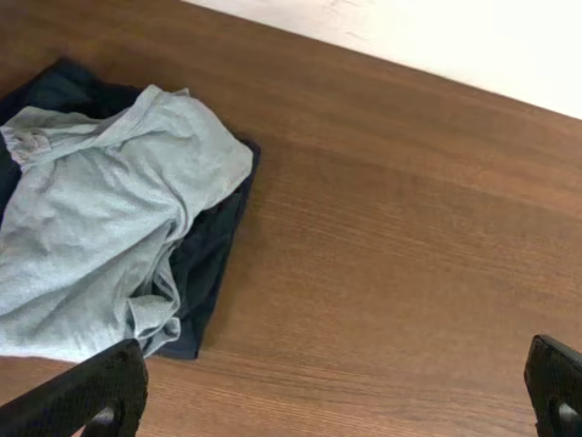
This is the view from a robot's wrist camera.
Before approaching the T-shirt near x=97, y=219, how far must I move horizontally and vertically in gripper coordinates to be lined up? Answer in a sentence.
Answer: The in-plane displacement from the gripper axis to the T-shirt near x=97, y=219 amounts to 20.0 centimetres to the left and 7.0 centimetres down.
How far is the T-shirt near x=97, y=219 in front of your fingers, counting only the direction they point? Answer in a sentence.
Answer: Along the gripper's pointing direction, the T-shirt near x=97, y=219 lies ahead of the fingertips by 21.9 centimetres.
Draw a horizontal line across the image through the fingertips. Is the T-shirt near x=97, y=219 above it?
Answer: Yes.
